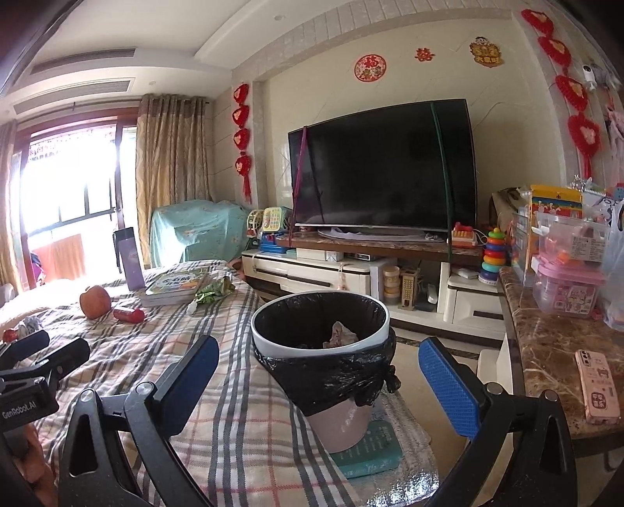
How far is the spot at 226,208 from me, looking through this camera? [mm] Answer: 2060 millimetres
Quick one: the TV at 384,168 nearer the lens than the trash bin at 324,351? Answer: No
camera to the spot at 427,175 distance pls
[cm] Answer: 106.9 centimetres
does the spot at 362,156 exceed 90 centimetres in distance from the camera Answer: Yes
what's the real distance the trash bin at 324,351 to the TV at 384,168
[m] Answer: 1.219 metres
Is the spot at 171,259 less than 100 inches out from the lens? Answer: Yes
